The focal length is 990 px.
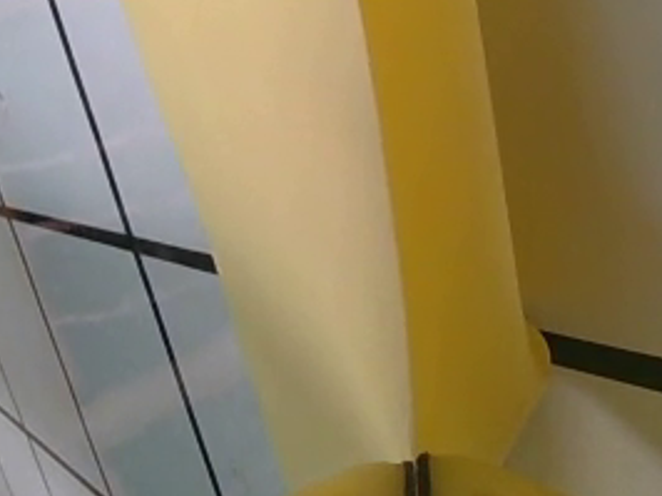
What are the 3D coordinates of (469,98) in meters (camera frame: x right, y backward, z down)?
(0.014, -0.101, -0.016)

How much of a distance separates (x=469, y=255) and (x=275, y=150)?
4.1cm

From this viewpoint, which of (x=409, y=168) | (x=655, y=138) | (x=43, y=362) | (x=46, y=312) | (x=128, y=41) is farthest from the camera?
(x=43, y=362)

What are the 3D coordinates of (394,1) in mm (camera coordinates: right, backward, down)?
(7, -99, -25)

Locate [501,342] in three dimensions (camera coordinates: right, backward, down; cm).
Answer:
(1.8, -10.6, 1.0)

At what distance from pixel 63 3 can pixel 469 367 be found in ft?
0.406

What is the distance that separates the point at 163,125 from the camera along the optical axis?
0.172m

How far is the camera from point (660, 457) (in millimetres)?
100

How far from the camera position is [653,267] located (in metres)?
0.090

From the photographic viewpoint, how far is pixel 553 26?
0.088m

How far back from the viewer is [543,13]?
3.49 inches

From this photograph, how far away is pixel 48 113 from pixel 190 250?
6.3 centimetres

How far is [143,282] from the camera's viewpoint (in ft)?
0.705

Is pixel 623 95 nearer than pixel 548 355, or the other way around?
pixel 623 95

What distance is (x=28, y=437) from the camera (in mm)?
404

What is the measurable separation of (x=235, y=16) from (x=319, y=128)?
23mm

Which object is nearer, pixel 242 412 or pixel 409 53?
pixel 409 53

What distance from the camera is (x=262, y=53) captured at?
12.8cm

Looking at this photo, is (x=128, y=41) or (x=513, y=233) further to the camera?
(x=128, y=41)

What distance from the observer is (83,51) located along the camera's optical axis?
19.1cm

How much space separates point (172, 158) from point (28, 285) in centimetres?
14.7

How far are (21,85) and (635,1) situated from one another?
18.4 centimetres

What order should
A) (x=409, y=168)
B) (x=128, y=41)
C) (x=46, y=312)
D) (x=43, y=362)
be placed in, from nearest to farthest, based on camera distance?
1. (x=409, y=168)
2. (x=128, y=41)
3. (x=46, y=312)
4. (x=43, y=362)
